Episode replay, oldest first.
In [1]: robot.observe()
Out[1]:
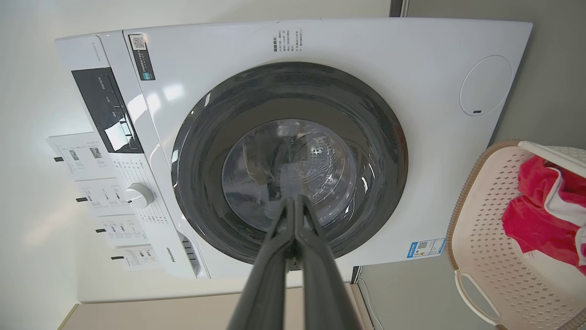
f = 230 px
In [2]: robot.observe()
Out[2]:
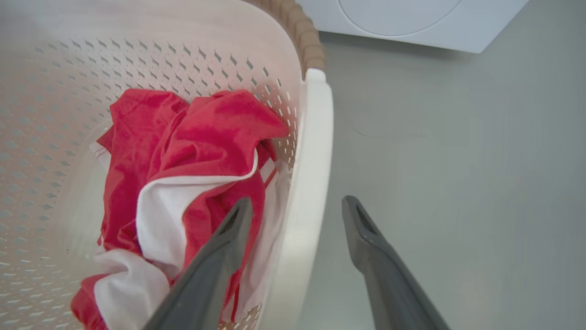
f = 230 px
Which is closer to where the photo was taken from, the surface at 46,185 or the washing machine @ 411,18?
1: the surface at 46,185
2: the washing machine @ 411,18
2

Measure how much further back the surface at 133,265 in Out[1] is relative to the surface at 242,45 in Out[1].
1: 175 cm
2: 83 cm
2

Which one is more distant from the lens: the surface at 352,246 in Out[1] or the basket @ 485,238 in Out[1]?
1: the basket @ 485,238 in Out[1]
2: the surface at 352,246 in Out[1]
2

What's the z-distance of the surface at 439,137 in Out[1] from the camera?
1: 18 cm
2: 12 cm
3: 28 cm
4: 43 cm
4

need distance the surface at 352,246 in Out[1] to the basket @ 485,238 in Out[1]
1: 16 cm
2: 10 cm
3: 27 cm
3

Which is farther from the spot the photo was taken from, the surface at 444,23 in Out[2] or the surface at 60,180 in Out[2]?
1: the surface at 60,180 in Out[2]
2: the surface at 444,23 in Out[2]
1

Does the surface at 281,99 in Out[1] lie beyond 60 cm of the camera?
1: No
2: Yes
1

